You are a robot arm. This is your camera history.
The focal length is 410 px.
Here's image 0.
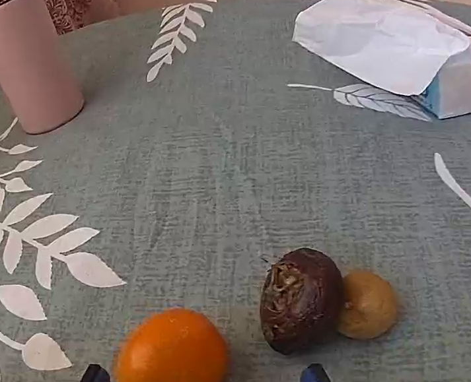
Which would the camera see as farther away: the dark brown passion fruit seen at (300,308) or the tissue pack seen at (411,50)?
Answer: The tissue pack.
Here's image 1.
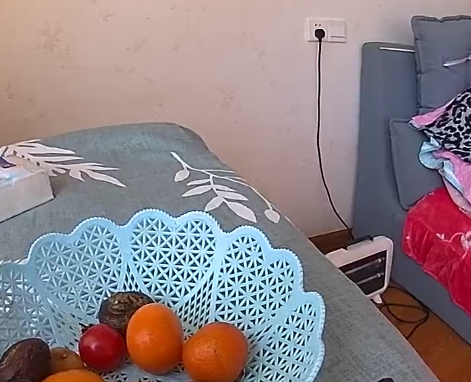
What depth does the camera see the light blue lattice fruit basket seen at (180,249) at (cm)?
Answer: 29.5cm.
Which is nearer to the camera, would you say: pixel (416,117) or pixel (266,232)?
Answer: Pixel (266,232).
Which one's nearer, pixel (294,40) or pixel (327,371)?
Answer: Pixel (327,371).
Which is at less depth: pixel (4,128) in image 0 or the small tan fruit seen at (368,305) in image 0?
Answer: The small tan fruit seen at (368,305) in image 0.
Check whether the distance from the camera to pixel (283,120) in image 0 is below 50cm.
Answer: Yes.
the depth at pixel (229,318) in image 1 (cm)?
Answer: 26.1cm.
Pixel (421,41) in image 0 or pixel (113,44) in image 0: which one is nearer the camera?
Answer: Pixel (421,41) in image 0.
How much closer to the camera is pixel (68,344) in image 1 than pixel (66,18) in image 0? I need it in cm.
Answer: 41.2cm.
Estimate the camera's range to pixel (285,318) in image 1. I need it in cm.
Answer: 22.8cm.
